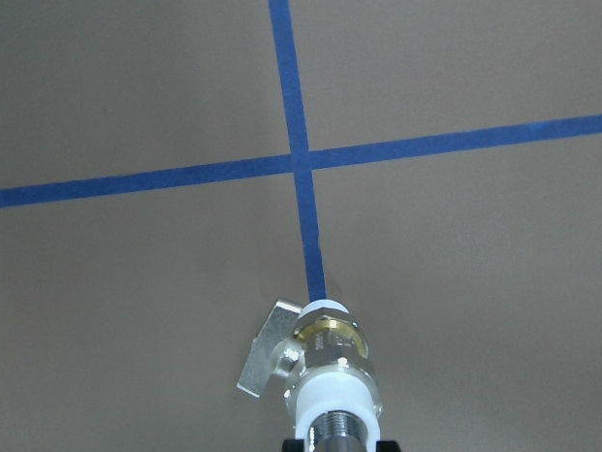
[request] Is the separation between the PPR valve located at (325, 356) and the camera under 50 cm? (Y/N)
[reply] Y.
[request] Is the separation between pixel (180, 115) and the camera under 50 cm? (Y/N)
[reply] Y.
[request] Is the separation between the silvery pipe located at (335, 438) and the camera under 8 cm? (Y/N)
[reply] N.
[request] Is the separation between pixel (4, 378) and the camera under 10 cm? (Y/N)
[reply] N.
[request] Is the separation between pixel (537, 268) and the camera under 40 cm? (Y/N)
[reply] Y.
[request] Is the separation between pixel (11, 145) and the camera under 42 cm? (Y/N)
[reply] Y.
